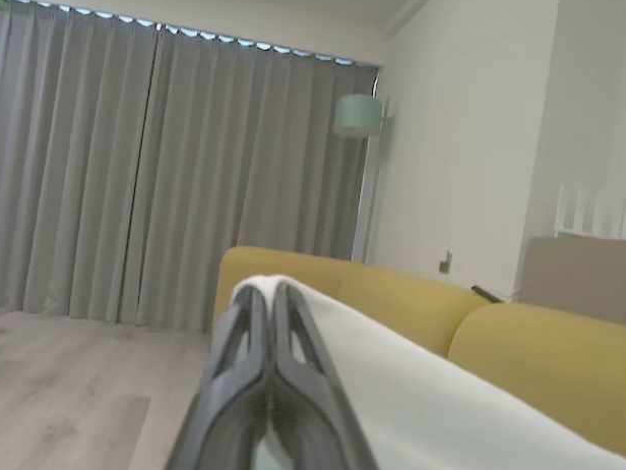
1. How far back from the lens is point (105,219) in centimeters? Reply in plain English.
Looks like 322 centimetres.
2. Point (352,180) or point (58,395): which one is nearer the camera? Reply in plain English.
I'd say point (58,395).
3. which one closer to camera, point (607,108) or point (54,21)? Reply in plain English.
Pretty sure it's point (607,108).
4. What's the depth of point (53,10) in this frame in centimeters? Reply in plain English.
It's roughly 317 centimetres from the lens.
5. I'm checking: point (27,224) further than 750 centimetres from the camera? Reply YES or NO.
NO
